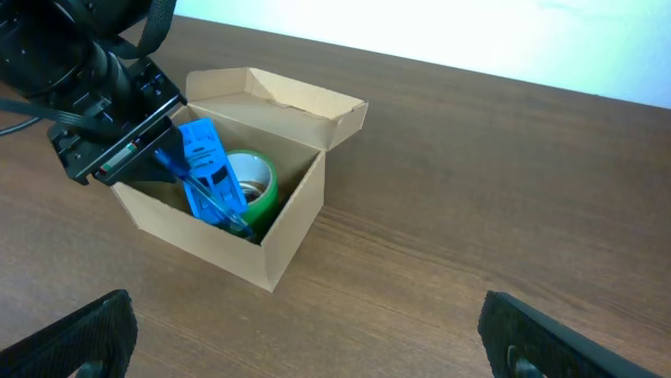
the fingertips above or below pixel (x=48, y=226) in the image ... below
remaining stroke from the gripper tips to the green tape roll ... 322 mm
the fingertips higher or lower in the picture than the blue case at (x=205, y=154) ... lower
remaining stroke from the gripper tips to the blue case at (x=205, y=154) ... 293 mm
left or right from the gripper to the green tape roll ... left
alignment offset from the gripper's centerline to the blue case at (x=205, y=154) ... left 115 mm / down 71 mm
